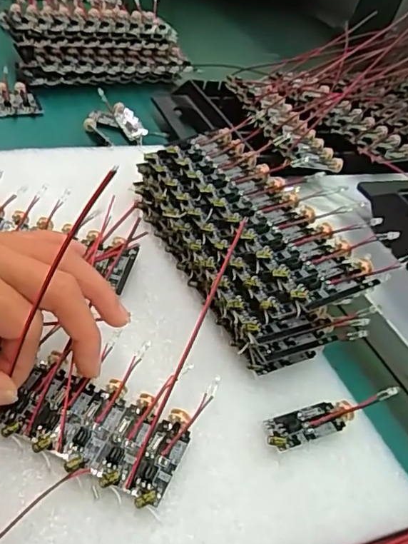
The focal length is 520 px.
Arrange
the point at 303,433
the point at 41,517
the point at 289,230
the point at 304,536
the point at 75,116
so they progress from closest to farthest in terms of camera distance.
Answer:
the point at 41,517
the point at 304,536
the point at 303,433
the point at 289,230
the point at 75,116

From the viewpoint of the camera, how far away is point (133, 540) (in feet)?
0.606

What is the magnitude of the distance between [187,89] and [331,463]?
1.180 feet

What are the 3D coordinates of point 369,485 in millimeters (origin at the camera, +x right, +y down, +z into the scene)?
(71, 93, 228)

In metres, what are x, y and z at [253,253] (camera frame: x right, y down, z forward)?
(0.025, -0.009, 0.278)

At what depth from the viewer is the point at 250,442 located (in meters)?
0.230

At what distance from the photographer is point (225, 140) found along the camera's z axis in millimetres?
354

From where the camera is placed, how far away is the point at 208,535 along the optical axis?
19.3cm

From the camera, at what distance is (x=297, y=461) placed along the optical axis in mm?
228

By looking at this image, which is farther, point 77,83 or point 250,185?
point 77,83

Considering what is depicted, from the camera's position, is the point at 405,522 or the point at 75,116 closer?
the point at 405,522

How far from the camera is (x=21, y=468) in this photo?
0.196m

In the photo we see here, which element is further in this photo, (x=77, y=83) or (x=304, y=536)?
(x=77, y=83)

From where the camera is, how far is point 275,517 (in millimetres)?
207

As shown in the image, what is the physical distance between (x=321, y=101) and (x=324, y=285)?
10.96 inches

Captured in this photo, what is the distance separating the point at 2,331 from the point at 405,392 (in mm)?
215

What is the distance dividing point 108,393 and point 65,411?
21mm

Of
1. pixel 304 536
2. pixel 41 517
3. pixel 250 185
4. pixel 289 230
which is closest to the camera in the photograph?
pixel 41 517

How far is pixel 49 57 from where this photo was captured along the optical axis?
48.0 centimetres

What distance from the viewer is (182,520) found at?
0.195 meters

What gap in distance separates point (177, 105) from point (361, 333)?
28.7 centimetres

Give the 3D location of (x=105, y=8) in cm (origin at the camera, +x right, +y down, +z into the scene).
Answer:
(-10.1, -26.6, 53.9)

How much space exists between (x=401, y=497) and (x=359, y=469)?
19 mm
